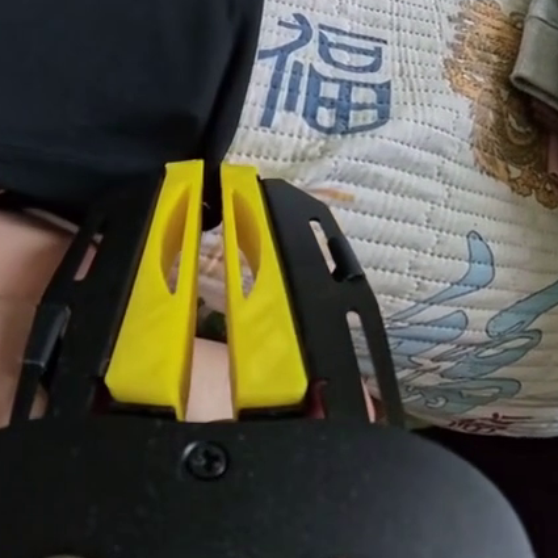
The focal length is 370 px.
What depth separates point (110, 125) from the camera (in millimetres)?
192

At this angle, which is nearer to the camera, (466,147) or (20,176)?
(20,176)

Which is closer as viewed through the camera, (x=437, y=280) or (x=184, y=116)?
(x=184, y=116)

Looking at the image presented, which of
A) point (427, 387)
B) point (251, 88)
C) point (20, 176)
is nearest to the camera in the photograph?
point (20, 176)

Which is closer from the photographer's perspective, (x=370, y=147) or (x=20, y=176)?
(x=20, y=176)

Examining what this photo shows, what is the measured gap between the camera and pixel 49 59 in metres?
0.179

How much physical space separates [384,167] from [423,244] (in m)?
0.062

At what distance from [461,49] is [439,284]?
0.677ft

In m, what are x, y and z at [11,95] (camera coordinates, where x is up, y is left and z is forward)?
(0.110, 0.171, 0.174)

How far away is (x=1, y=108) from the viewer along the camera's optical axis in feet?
0.567

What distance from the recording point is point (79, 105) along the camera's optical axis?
18.6cm

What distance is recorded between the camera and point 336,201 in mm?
243

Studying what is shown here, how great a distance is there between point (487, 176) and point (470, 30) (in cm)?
14.7

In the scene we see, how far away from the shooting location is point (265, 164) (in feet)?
0.757

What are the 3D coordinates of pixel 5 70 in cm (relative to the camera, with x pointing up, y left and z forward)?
(12.9, 17.9, 17.2)

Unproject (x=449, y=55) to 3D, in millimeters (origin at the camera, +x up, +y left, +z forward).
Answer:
(180, -158, 268)

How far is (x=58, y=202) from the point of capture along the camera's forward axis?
0.193 meters

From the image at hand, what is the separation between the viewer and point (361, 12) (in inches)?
10.25

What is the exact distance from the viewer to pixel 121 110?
0.631 ft

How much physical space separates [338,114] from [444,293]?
150mm

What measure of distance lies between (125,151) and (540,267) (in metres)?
0.332

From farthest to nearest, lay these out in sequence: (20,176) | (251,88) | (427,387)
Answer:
(427,387), (251,88), (20,176)

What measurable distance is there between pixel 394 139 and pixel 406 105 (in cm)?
3.3
